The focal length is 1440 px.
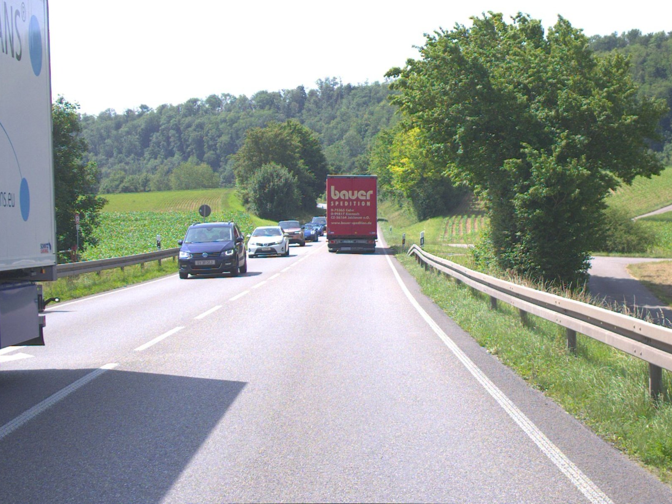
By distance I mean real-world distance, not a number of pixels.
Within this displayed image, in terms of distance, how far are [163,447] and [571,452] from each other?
2797 mm

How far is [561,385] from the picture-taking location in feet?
44.7

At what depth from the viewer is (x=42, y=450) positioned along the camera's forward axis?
380 inches

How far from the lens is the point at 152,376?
1447cm

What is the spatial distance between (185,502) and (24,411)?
13.7ft

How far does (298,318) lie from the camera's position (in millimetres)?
23656

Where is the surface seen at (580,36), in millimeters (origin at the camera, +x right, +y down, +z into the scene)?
(7837, -6851, 46127)

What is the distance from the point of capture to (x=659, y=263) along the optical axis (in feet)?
239

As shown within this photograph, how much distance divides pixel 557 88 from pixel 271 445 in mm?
38191

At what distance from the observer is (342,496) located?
8176 millimetres

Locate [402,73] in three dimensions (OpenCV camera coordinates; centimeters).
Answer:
(263, -698, 5676)

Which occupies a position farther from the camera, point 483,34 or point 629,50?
point 483,34

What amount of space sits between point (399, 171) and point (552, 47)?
25.4 meters

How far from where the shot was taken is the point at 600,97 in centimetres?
4500

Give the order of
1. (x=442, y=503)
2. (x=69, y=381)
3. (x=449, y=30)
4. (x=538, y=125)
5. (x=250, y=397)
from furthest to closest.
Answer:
(x=449, y=30), (x=538, y=125), (x=69, y=381), (x=250, y=397), (x=442, y=503)

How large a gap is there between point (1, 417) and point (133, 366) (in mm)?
4091

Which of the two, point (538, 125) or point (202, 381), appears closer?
point (202, 381)

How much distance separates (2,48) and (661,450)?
6949 mm

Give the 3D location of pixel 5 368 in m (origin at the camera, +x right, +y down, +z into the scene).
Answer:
(-3.00, 1.05, 13.04)

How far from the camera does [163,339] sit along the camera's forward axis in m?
18.8

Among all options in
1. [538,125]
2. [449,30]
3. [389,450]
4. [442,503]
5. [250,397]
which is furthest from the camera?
[449,30]

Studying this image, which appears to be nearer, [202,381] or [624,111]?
[202,381]

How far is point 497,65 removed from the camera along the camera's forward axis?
45340mm
